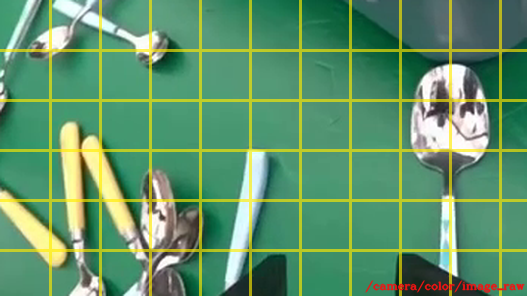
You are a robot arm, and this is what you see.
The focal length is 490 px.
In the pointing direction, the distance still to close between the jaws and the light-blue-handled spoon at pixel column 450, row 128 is 0.156 m.
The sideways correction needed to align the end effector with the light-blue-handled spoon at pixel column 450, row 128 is 0.072 m to the right.
